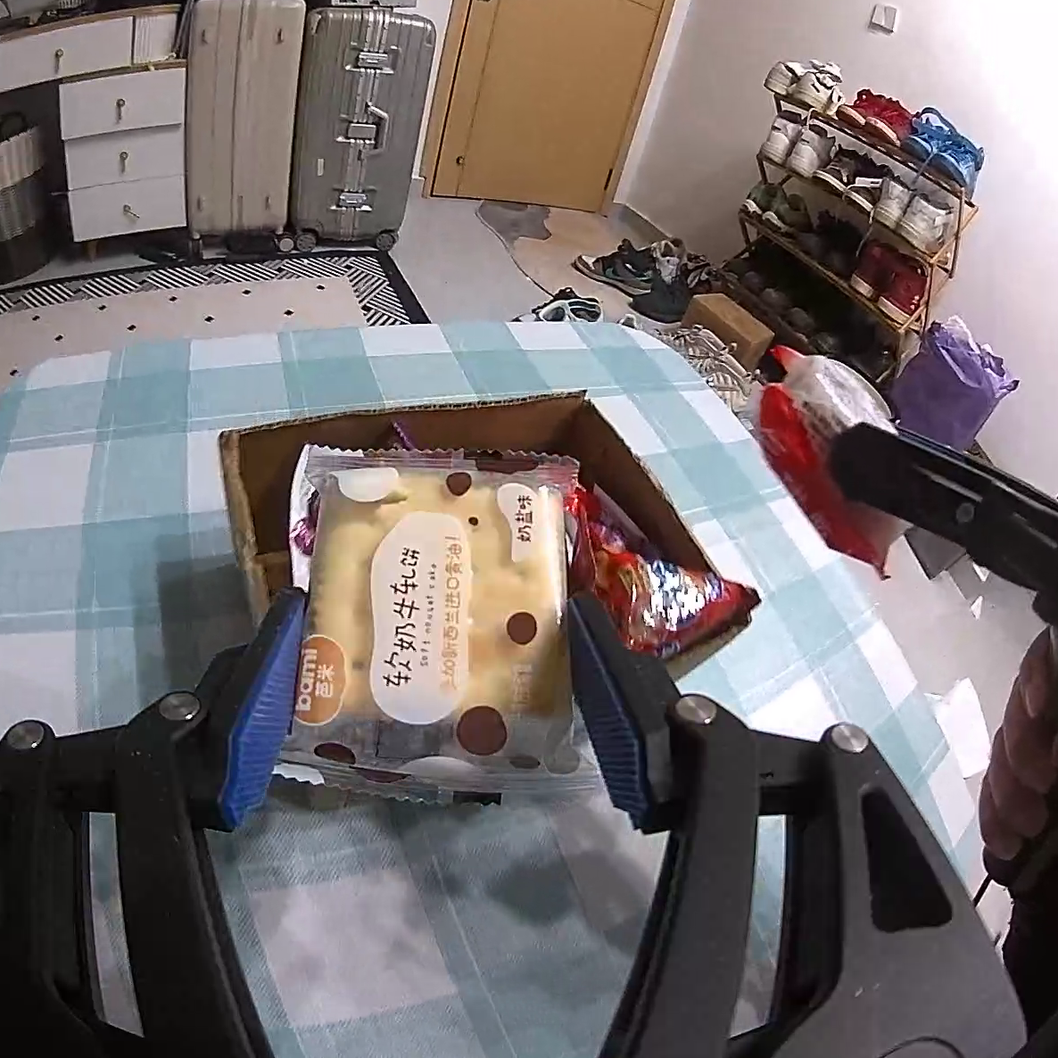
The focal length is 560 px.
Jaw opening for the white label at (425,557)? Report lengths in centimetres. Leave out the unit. 2
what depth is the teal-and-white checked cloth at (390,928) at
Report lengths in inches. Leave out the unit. 7
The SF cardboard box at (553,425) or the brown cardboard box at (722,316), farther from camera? brown cardboard box
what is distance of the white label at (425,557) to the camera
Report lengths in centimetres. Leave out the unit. 12
